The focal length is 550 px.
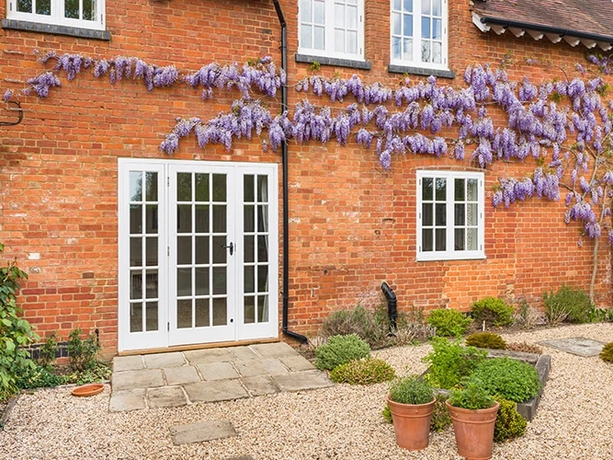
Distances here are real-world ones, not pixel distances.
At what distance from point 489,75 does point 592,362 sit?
14.7ft

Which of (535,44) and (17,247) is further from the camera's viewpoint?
(535,44)

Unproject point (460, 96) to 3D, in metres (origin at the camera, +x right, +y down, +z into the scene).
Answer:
(2.33, -2.02, 8.32)

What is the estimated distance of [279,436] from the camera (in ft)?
14.3

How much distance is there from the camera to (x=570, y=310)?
345 inches

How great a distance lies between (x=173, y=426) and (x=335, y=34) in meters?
5.74

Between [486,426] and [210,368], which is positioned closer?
[486,426]

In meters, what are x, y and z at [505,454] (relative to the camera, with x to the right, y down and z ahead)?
(1.44, 1.62, 3.97)

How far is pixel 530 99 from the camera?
8.92 m

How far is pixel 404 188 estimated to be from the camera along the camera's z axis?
8149mm

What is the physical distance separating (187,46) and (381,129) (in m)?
2.88

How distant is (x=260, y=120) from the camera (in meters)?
7.25

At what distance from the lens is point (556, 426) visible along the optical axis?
448 cm

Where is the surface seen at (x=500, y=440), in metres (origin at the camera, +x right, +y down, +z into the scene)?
(1.47, 1.59, 4.17)

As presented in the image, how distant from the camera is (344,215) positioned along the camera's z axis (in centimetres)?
779

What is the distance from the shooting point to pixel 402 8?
8.31 m

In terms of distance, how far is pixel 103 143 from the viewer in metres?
6.62

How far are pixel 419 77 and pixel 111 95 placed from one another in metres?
4.38

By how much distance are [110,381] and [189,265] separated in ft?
5.62

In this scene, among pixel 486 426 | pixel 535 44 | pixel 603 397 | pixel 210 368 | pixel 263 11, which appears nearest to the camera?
pixel 486 426

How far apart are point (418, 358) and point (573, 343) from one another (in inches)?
91.6

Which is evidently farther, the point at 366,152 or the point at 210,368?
the point at 366,152

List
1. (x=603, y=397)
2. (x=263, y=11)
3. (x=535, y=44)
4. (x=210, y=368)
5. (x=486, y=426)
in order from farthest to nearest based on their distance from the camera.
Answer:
(x=535, y=44) > (x=263, y=11) > (x=210, y=368) > (x=603, y=397) > (x=486, y=426)
